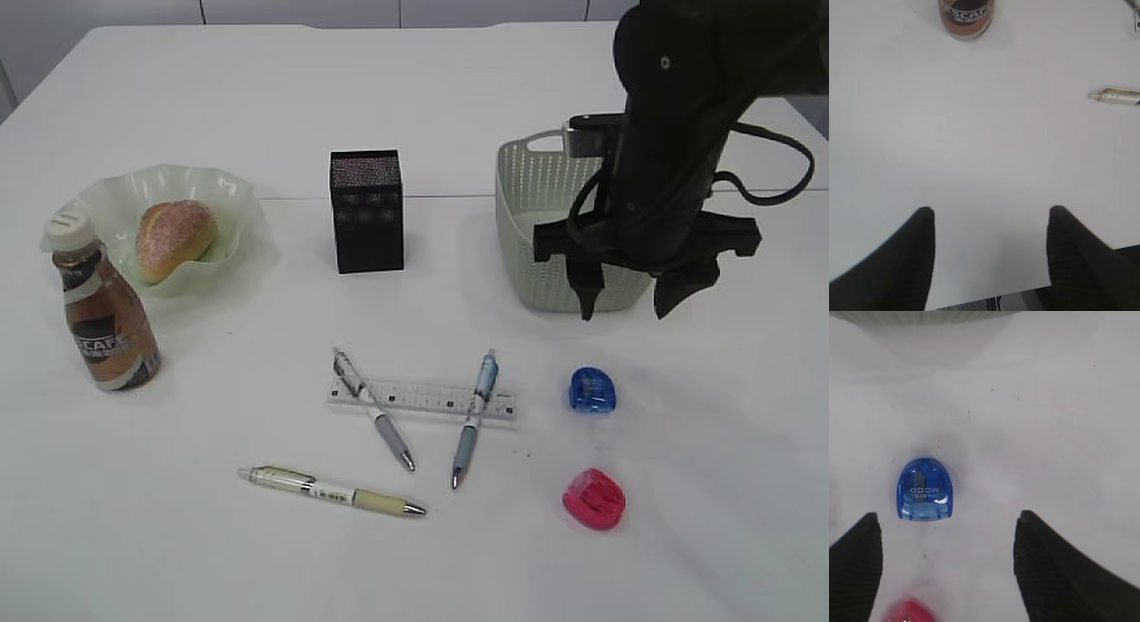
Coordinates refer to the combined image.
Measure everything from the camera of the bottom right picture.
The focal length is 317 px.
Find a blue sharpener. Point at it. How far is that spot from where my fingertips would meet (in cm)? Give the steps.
Where the fingertips would meet: pixel (947, 520), depth ≈ 12.1 cm
Blue sharpener: pixel (925, 490), depth ≈ 20.0 cm
Ahead = object depth − fingertip depth = 20.0 − 12.1 = 7.9 cm
Right of the fingertips ≈ -1.4 cm
Down from the fingertips ≈ -0.2 cm
Total distance = √(ahead² + right² + down²) = √(7.9² + (-1.4)² + (-0.2)²) = 8.0 cm
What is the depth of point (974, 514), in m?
0.226
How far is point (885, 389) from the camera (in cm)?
20.8
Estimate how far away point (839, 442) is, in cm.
21.1
